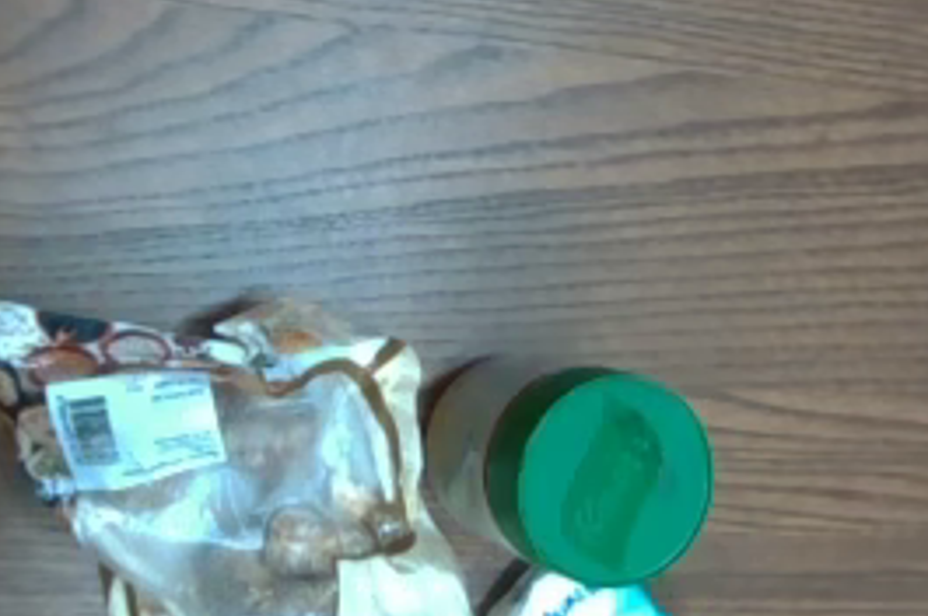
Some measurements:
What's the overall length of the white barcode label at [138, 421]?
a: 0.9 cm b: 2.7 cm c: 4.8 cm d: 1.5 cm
c
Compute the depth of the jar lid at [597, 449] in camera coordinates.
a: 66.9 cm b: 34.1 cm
b
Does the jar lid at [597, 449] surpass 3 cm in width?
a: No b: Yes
b
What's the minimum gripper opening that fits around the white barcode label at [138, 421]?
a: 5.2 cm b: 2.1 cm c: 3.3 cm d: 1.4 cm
c
